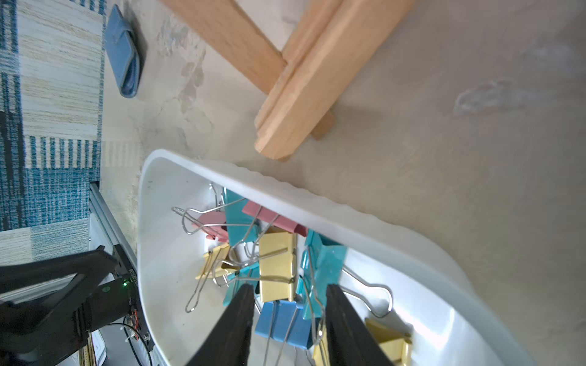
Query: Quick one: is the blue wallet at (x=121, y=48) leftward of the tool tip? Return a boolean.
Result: True
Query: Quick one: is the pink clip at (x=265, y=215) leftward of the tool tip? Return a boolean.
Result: True
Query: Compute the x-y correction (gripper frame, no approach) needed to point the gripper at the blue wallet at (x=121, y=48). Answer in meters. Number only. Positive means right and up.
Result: [-0.249, 0.115]
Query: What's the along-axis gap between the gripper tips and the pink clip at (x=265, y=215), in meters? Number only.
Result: 0.063
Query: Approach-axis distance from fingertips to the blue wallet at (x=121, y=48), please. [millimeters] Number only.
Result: 283
